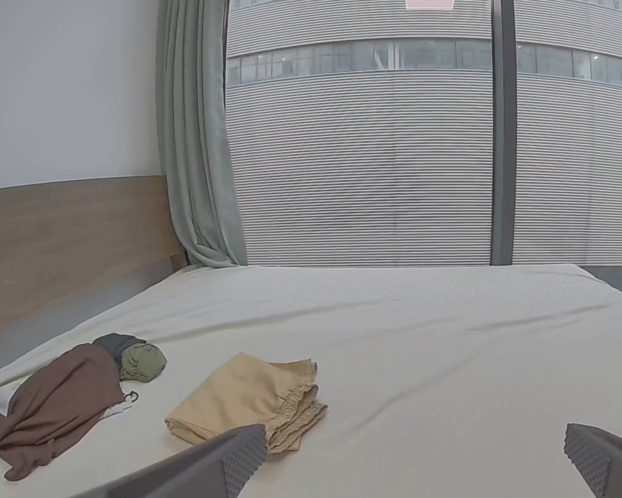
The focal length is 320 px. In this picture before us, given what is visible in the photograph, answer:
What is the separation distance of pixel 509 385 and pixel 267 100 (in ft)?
5.301

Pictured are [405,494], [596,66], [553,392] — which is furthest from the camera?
[596,66]

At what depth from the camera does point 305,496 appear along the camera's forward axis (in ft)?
1.211

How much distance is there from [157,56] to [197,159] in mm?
619

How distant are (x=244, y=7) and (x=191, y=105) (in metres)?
0.617

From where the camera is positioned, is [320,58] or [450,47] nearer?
[450,47]

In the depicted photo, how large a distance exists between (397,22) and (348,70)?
1.113ft

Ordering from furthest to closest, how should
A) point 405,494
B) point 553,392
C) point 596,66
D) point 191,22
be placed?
point 191,22 → point 596,66 → point 553,392 → point 405,494

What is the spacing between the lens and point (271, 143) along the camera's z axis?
1632mm

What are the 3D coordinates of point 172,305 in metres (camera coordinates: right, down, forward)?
(-0.511, 0.196, 1.173)

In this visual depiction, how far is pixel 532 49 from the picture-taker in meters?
1.108

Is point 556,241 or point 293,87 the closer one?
point 556,241

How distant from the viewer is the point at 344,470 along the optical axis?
1.313ft

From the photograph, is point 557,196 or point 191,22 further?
point 191,22

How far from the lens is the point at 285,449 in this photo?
447mm

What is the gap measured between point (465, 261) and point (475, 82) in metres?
0.891

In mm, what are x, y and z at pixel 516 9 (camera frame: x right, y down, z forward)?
(864, -1167, 1097)

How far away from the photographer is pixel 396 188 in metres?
1.510

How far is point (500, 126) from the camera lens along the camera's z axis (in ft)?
4.032

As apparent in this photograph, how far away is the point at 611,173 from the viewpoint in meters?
1.053

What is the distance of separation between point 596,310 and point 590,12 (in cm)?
148.9

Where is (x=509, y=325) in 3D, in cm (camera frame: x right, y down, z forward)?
(51.7, 20.5, 72.3)

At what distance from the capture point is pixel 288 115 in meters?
1.586
